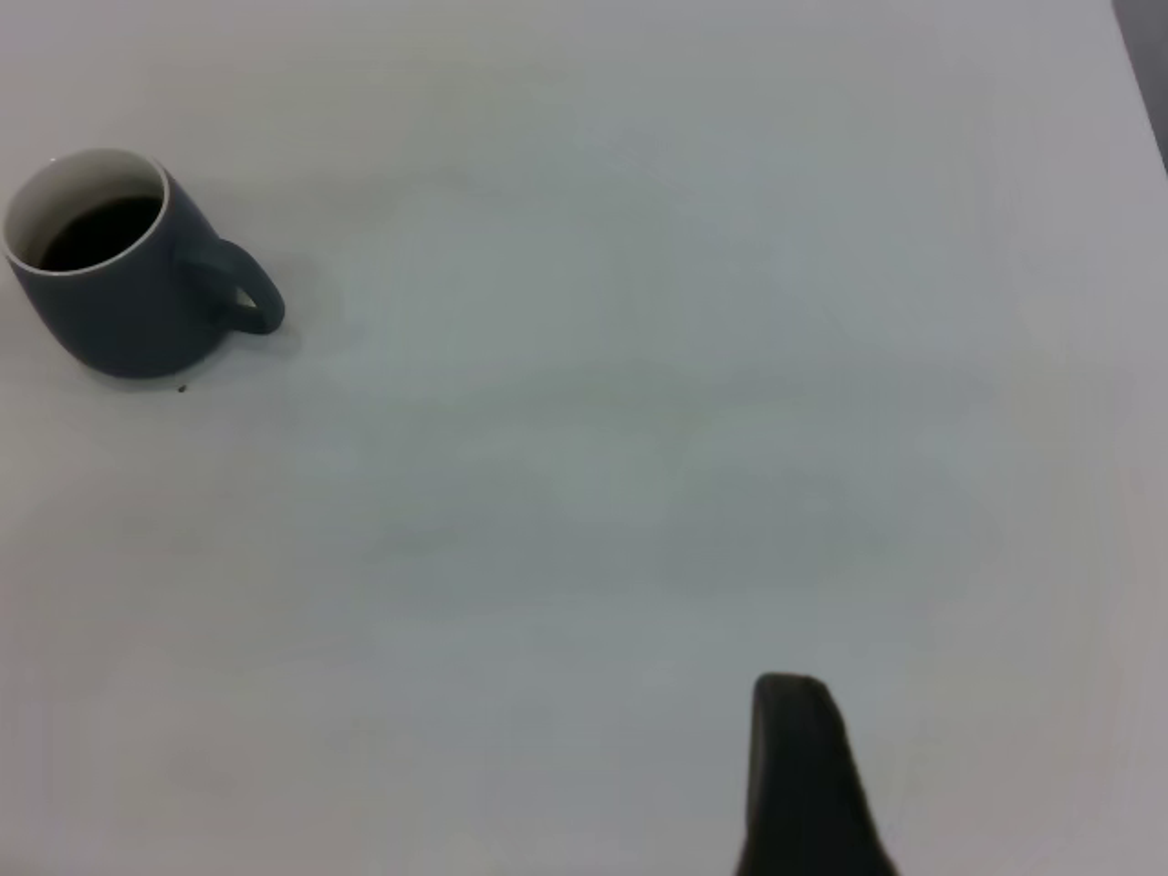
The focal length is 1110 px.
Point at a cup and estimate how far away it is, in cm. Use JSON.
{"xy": [121, 292], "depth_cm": 49.7}
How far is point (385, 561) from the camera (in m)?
0.508
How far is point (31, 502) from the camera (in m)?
0.529
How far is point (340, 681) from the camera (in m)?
0.482
